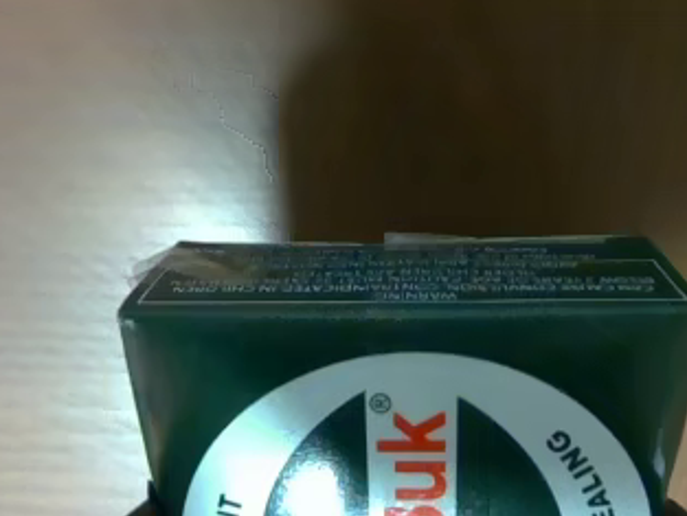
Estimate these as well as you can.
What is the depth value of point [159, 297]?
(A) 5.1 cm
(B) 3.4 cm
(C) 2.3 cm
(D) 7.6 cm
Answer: D
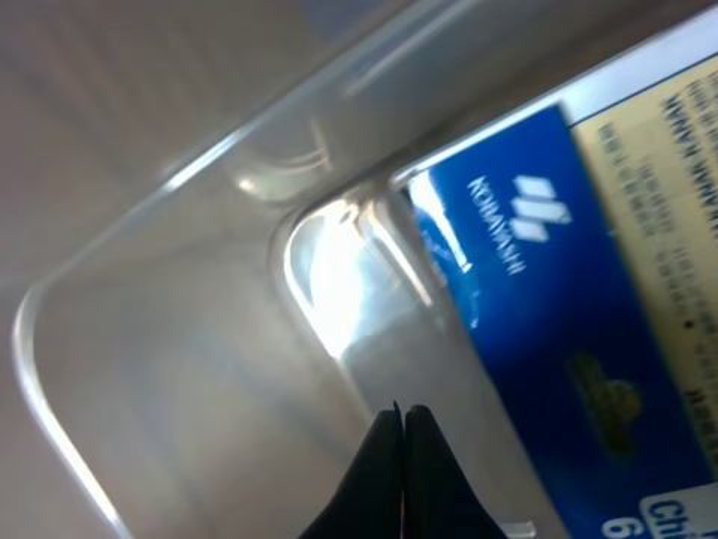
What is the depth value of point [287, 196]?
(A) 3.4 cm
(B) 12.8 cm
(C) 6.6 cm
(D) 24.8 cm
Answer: B
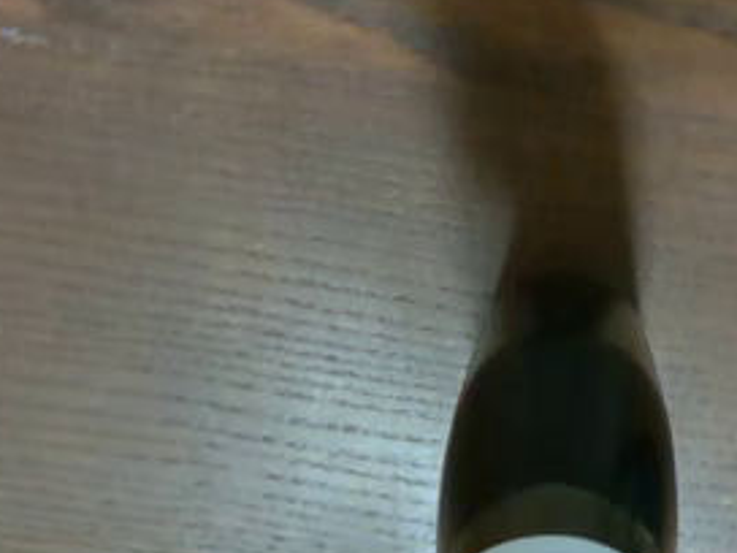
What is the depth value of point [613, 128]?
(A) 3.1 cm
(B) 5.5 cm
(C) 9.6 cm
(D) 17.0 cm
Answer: D
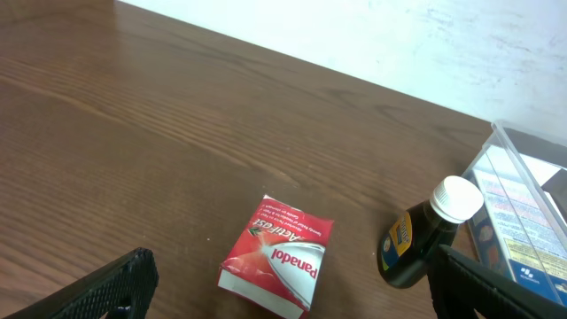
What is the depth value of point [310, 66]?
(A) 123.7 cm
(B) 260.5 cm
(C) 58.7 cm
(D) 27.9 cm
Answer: C
